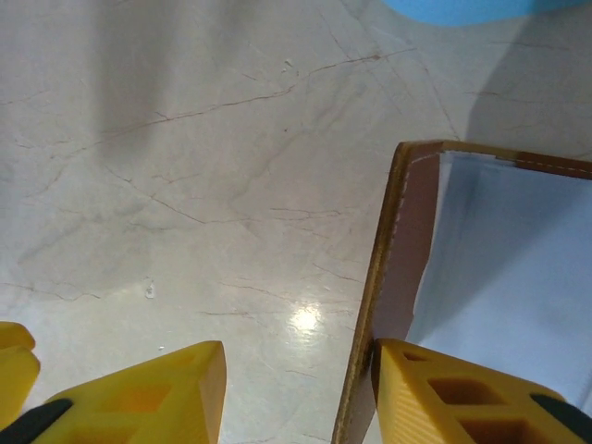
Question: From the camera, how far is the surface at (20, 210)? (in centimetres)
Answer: 21.0 centimetres.

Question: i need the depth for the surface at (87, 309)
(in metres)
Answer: 0.215 metres.

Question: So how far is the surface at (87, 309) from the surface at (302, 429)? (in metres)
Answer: 0.142 metres.

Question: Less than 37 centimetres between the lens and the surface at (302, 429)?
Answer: Yes.

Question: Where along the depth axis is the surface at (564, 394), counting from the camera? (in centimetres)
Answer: 14.3 centimetres.

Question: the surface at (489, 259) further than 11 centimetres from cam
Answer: Yes.

